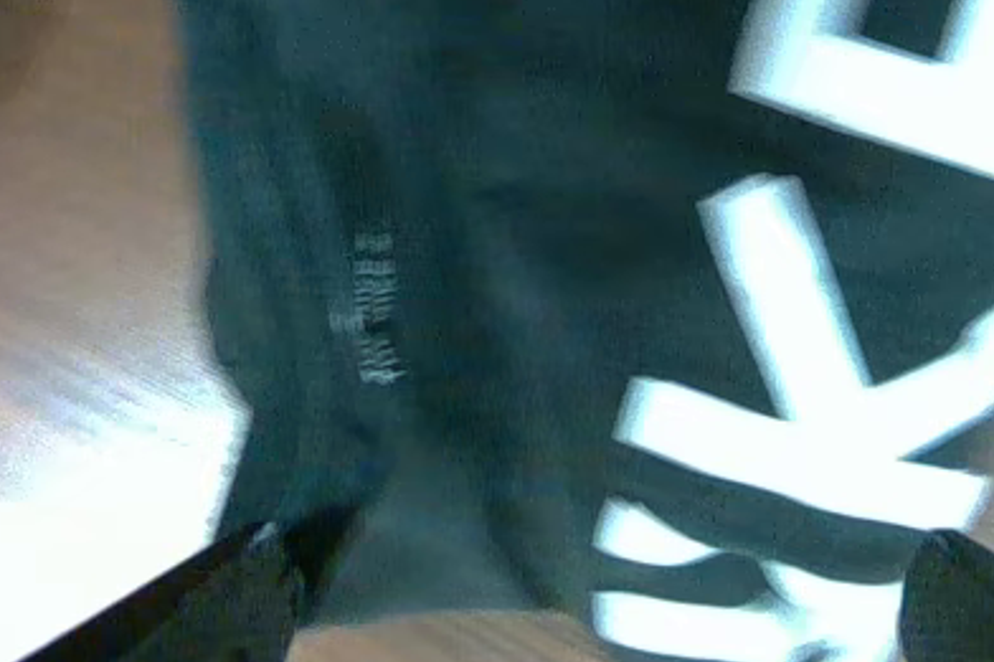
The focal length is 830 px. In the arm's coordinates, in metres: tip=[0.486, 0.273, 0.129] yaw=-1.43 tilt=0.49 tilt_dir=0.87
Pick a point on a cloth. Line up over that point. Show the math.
Cloth: pixel (640, 298)
Where the gripper would land: (720, 419)
Gap right in the picture ≈ -0.017 m
Gap up in the picture ≈ 0.024 m
Picture right, in the arm's axes = (cos(yaw), sin(yaw)) = (cos(-1.43), sin(-1.43)) = (0.140, -0.990)
Picture up, in the arm's axes = (-sin(yaw), cos(yaw)) = (0.990, 0.140)
Move = gap right × picture right + gap up × picture up = -0.017 × (0.140, -0.990) + 0.024 × (0.990, 0.140) = (0.021, 0.020) m
Goal = tip + move = (0.486, 0.273) + (0.021, 0.020) = (0.507, 0.293) m
Distance to move = √(0.021² + 0.020²) = 0.029 m
Already lined up (within 0.02 m)? 0.029 ≥ 0.02, so no
